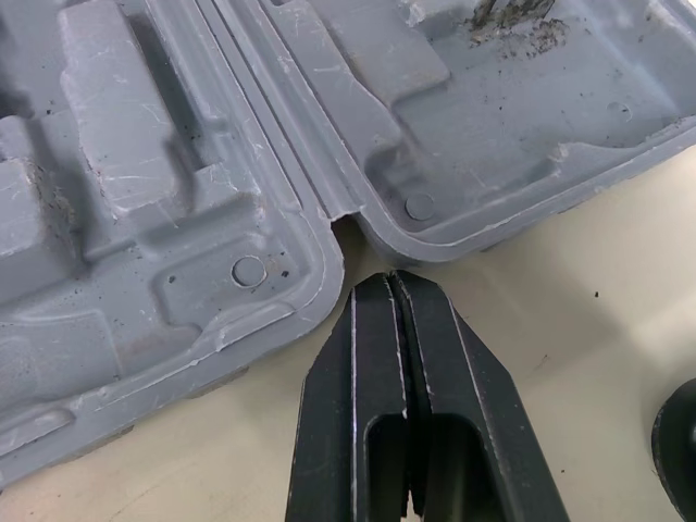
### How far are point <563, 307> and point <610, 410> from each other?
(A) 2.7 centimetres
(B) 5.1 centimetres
(A) 2.7 centimetres

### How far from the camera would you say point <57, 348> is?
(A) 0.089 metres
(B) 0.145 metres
(A) 0.089 metres

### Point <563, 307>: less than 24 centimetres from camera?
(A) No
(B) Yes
(B) Yes

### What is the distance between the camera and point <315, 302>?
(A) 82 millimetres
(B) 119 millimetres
(A) 82 millimetres

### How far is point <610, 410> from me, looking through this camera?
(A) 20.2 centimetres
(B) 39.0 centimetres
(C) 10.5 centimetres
(C) 10.5 centimetres

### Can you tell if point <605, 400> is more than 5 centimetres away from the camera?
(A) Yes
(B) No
(A) Yes

